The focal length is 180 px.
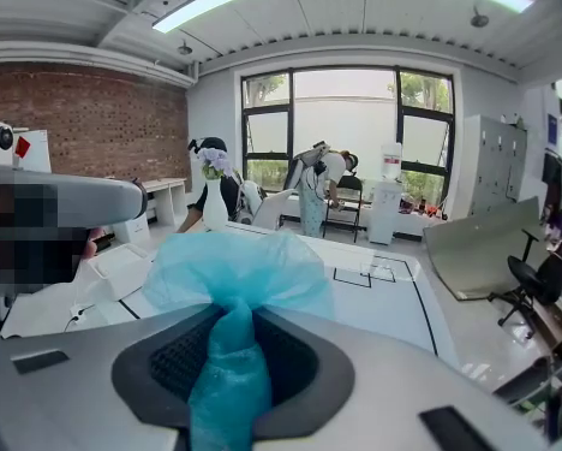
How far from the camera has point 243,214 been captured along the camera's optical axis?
121.3 cm

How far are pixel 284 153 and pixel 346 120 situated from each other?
1.168 meters

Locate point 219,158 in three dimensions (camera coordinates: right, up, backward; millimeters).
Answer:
(-204, 231, -567)

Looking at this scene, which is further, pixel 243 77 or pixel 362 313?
pixel 243 77

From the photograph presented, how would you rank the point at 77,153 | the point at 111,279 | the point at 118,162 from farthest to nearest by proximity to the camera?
the point at 118,162
the point at 77,153
the point at 111,279

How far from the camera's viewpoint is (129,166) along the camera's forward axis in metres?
2.067

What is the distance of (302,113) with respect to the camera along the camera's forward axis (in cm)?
280.4

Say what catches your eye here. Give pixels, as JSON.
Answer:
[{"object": "bag", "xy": [231, 276]}]

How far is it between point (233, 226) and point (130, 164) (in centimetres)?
264.3

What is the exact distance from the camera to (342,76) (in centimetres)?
242.6

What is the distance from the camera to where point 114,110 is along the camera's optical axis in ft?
5.240

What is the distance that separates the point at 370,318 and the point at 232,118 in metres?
3.371

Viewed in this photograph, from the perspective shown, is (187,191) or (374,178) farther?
(187,191)

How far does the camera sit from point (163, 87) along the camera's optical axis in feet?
7.412

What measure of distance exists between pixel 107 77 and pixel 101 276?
10.121ft

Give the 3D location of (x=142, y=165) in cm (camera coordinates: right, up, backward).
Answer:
(-219.8, 98.2, -228.9)

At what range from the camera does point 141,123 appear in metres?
2.075

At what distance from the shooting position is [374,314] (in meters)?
0.360
